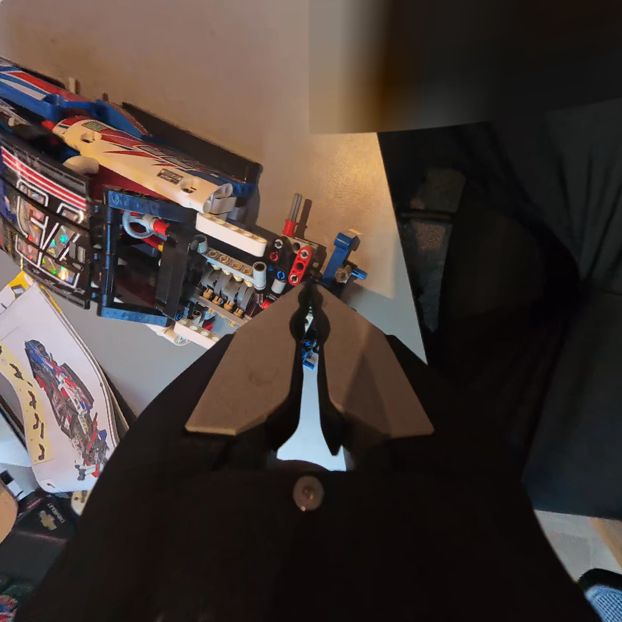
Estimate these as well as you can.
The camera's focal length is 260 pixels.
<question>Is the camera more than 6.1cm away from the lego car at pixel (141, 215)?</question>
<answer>Yes.</answer>
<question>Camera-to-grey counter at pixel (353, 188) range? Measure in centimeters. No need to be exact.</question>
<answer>It's 15cm away.</answer>
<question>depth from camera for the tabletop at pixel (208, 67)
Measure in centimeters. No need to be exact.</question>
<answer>About 15cm.</answer>
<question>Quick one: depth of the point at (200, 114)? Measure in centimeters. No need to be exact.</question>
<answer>About 16cm.</answer>
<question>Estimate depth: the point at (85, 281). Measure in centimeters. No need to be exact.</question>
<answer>It's about 14cm away.</answer>
